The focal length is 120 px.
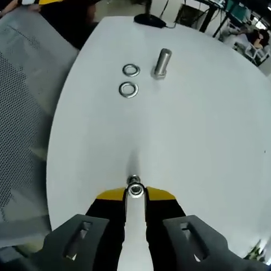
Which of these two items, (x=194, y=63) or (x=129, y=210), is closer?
(x=129, y=210)

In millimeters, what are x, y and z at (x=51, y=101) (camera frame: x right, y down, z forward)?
(-183, -76, 205)

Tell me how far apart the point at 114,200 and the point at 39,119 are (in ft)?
0.734

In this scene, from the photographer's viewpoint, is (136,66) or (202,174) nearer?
(202,174)

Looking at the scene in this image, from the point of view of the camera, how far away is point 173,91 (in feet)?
0.712

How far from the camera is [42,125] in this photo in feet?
0.632

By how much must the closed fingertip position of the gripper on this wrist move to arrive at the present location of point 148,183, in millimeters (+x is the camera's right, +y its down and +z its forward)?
(14, 21, 51)

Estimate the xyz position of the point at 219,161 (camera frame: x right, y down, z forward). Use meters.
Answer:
(0.173, 0.053, 0.195)

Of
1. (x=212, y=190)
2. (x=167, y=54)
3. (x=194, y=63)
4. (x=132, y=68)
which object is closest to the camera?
(x=167, y=54)

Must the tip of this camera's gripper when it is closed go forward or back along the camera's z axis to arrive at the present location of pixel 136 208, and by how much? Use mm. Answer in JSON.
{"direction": "forward", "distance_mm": 41}

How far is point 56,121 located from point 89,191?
14.2 cm

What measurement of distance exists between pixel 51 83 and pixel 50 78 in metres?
0.014

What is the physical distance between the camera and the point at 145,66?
226 mm

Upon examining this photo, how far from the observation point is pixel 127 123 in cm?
19.7

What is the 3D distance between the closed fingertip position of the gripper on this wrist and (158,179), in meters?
0.064

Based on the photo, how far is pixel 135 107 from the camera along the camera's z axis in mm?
204

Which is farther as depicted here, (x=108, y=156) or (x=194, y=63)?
(x=194, y=63)

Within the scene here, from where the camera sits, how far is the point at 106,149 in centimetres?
18.6

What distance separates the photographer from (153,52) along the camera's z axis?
239mm

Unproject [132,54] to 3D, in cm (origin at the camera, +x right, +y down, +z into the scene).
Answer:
(-0.4, -19.2, 23.3)

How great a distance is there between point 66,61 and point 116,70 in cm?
13.4

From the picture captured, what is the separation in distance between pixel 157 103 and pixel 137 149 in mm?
89

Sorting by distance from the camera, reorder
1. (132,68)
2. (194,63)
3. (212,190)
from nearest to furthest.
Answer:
(212,190)
(132,68)
(194,63)

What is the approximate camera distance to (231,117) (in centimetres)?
22.0

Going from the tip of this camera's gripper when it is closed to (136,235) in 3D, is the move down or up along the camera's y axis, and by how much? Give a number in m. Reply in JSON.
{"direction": "down", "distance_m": 0.123}

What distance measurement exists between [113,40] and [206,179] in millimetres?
393

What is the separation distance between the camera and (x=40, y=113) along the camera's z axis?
185 millimetres
